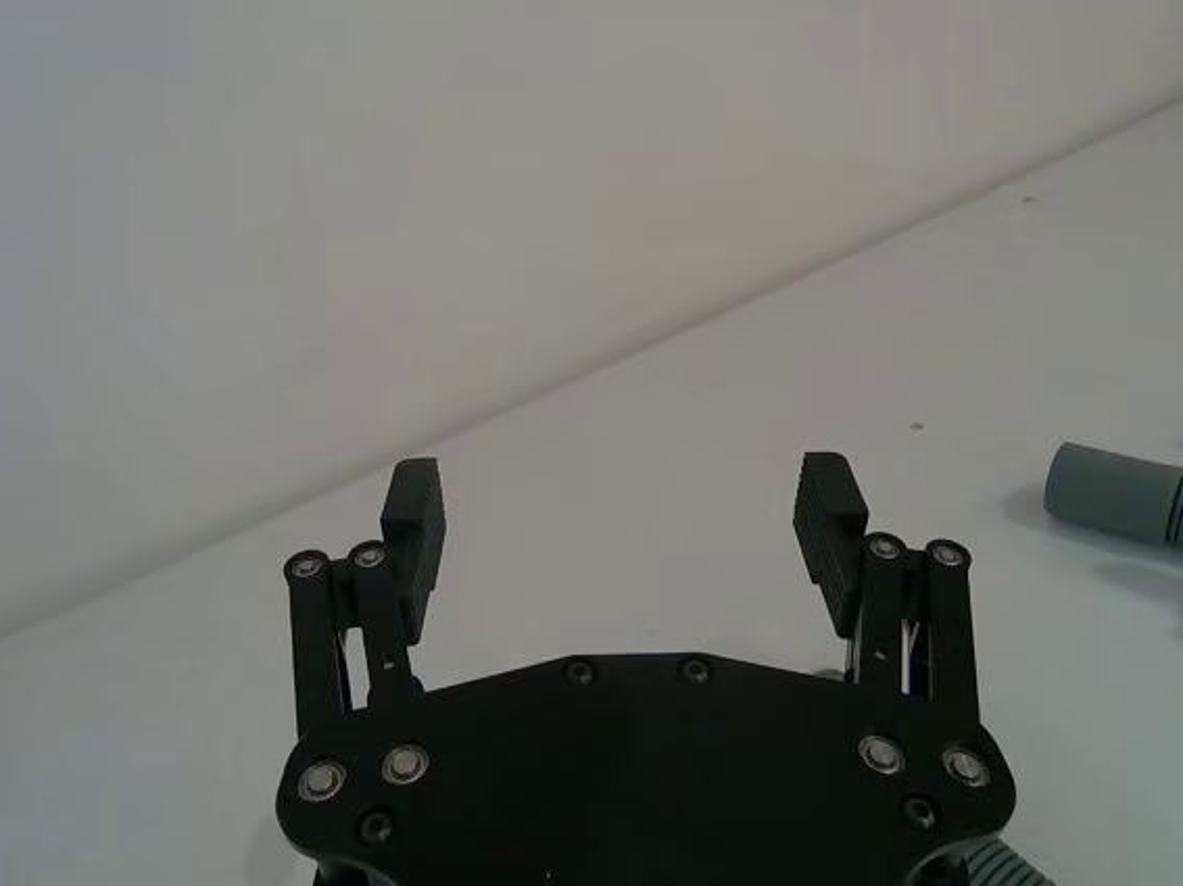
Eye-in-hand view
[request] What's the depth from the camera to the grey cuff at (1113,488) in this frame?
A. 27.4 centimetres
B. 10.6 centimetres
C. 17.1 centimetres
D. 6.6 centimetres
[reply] A. 27.4 centimetres
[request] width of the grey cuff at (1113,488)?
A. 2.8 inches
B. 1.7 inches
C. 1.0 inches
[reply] C. 1.0 inches
